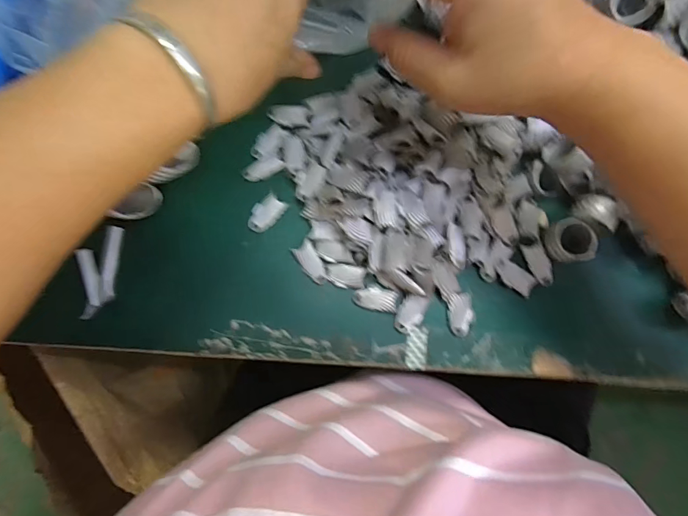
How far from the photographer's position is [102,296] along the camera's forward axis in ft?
0.86

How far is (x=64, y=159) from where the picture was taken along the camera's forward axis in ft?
0.47

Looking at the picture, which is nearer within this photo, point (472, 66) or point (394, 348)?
point (472, 66)

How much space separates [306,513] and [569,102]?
0.22 m

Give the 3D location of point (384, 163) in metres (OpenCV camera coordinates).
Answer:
(0.026, -0.063, 0.271)

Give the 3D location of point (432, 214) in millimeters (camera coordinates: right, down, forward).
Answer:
(58, -29, 277)

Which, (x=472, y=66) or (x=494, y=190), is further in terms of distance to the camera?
(x=494, y=190)

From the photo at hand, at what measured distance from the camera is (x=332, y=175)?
277 millimetres

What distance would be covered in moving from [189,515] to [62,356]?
11.47 inches

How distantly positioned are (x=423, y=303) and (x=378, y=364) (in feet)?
0.17

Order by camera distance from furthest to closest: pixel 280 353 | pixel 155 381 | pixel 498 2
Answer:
pixel 155 381, pixel 280 353, pixel 498 2

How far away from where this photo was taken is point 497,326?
292mm

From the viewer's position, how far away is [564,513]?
0.598 feet

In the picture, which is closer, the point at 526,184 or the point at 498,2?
the point at 498,2

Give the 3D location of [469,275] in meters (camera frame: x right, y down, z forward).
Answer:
(0.087, 0.012, 0.292)

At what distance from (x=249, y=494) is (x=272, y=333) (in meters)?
0.11

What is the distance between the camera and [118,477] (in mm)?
333

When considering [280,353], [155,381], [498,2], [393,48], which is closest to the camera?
[498,2]

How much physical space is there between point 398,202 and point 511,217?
0.289 feet

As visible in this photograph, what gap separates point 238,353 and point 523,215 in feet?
0.74

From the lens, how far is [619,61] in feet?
0.60

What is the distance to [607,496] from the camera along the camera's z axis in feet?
0.62

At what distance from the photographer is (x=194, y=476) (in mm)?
197
